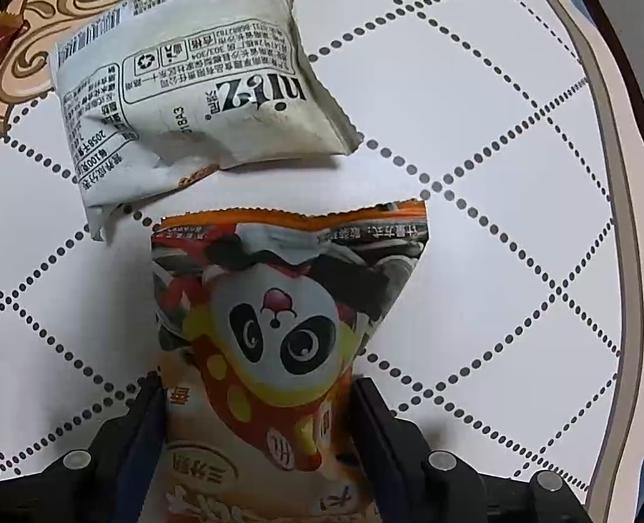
### Of point (230,344) and point (280,180), which lies nearer to the camera? Return JSON.
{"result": "point (230,344)"}

### please estimate depth for point (515,49)
Use cm. Return JSON.
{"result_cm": 12.3}

### In this photo, does point (152,298) lie less than 20 centimetres from the point the shot was taken from? Return JSON.
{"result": true}

### Depth reading at point (5,372)? Use cm. Return JSON.
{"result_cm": 10.1}

### Measure the straight-line distance from point (178,518) to point (515,49). Use cm. Return JSON.
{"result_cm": 20.5}

### Compute the depth of point (178,518) in camera coordinates. Use cm. Return JSON.
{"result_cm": 9.3}

